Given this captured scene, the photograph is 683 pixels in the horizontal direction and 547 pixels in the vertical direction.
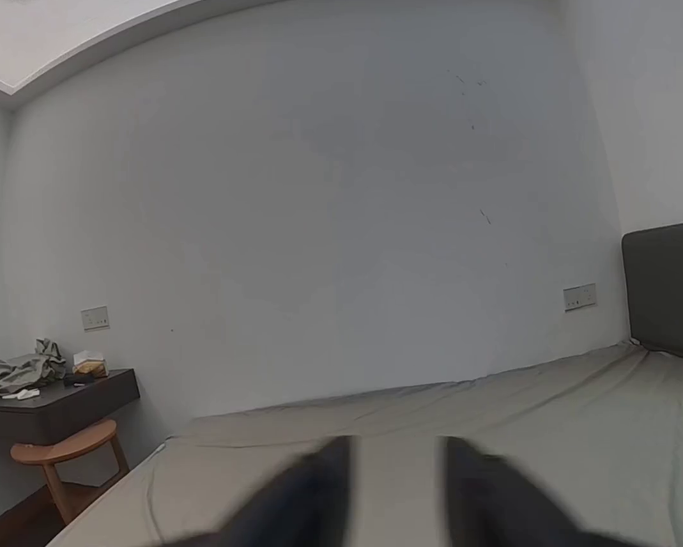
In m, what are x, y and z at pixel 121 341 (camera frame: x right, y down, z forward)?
(-1.035, 0.301, 1.490)

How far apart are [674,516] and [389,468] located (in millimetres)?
654

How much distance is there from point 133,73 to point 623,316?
2688mm

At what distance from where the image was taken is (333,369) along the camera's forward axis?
1415 millimetres

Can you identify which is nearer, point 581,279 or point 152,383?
point 581,279

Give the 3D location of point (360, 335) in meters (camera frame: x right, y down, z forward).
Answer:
(0.073, 0.242, 1.411)

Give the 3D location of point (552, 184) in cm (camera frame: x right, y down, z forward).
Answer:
(89.8, -39.5, 135.8)

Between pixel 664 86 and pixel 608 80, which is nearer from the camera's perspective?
pixel 664 86

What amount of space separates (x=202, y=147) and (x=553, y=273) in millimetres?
1607

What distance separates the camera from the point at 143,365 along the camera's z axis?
148.0 cm

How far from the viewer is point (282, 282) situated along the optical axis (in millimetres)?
1437

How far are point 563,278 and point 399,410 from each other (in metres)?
0.890

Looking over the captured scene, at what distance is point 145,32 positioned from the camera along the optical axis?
1.430m

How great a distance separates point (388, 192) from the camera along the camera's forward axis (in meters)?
1.413

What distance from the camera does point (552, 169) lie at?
135.9cm

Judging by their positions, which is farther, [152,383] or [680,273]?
[152,383]

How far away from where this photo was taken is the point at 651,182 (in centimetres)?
107.6

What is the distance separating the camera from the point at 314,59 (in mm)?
1447

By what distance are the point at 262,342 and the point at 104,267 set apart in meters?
0.861

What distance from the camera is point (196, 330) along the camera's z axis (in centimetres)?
146.1

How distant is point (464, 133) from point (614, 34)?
871mm
